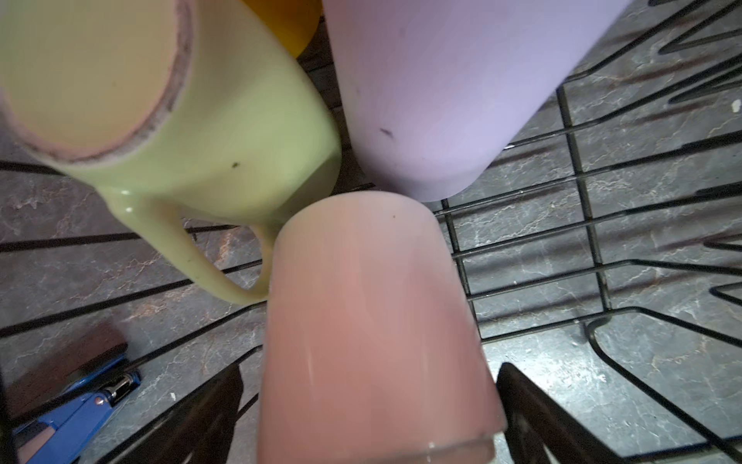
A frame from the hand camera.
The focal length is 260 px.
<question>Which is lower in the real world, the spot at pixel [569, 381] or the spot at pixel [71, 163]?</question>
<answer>The spot at pixel [569, 381].</answer>
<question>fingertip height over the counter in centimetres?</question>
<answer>9.0 centimetres.</answer>
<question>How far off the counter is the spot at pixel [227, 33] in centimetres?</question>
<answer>11.8 centimetres.</answer>
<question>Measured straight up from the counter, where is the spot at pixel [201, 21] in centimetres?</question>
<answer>12.5 centimetres.</answer>
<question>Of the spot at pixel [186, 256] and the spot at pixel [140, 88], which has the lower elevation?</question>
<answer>The spot at pixel [186, 256].</answer>
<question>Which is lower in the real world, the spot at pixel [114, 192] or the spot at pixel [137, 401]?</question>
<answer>The spot at pixel [137, 401].</answer>
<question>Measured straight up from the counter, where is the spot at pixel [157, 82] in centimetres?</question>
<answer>12.7 centimetres.</answer>
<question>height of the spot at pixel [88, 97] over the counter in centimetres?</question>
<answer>12.7 centimetres.</answer>
